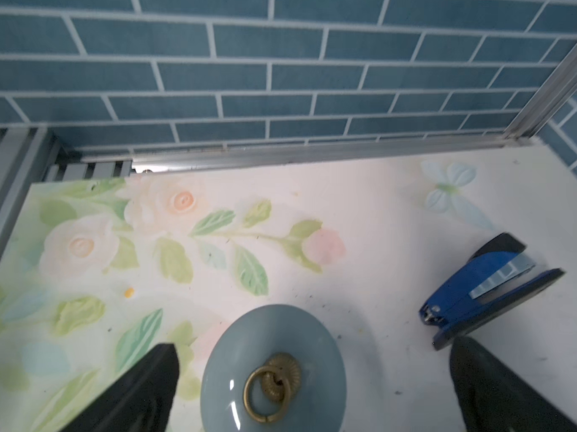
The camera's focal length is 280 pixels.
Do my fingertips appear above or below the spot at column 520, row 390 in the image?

above

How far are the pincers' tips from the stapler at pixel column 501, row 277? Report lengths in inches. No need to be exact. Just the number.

11

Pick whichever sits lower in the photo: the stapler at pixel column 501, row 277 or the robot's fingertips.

the robot's fingertips

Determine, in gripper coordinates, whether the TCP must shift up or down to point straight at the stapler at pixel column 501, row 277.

down

